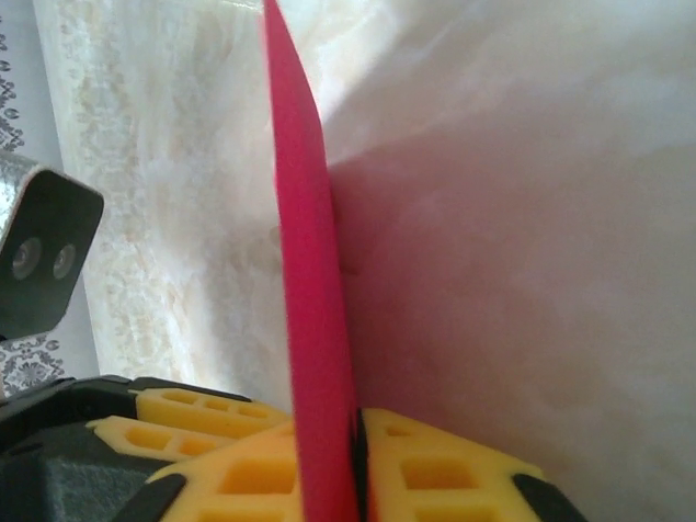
- the spot at pixel (221, 456) camera distance: 7 centimeters.
- the spot at pixel (271, 426) camera distance: 13 centimeters.
- the spot at pixel (510, 401) camera distance: 8 centimeters.
- the spot at pixel (239, 447) camera distance: 7 centimeters.
- the spot at pixel (620, 216) camera distance: 6 centimeters.
